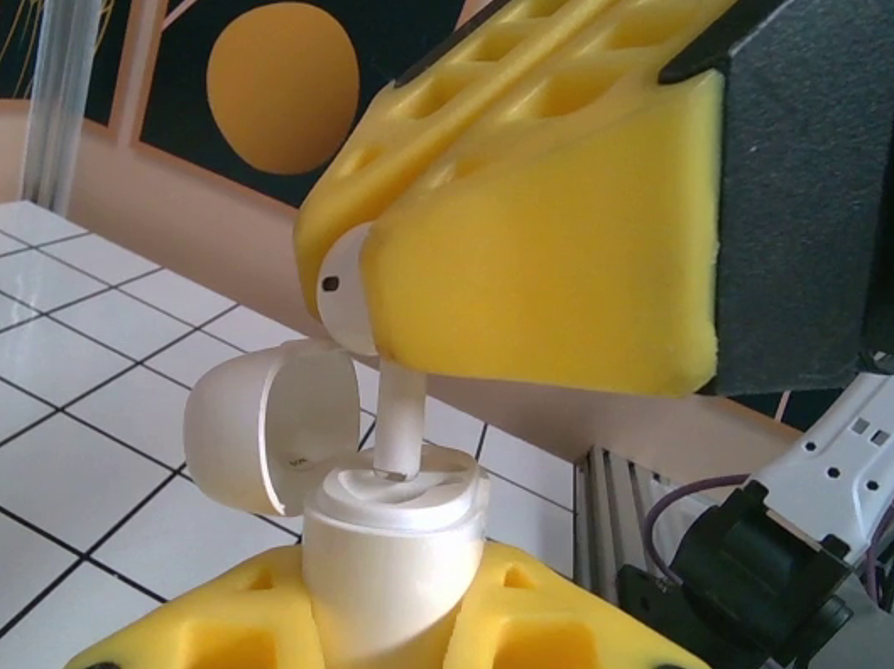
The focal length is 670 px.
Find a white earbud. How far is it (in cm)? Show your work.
Position in the image: (354, 286)
Edges: (342, 236), (348, 349)
Apparent size = √((348 − 342)² + (349 − 236)²) = 113 px
True size ≈ 1.3 cm
Distance = focal length × true size / apparent size = 670 × 1.3 / 113 = 7.7 cm
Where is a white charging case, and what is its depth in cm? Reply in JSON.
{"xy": [387, 573], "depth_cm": 7.1}
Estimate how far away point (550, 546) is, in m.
0.551
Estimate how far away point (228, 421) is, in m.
0.076
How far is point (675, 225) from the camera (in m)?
0.065
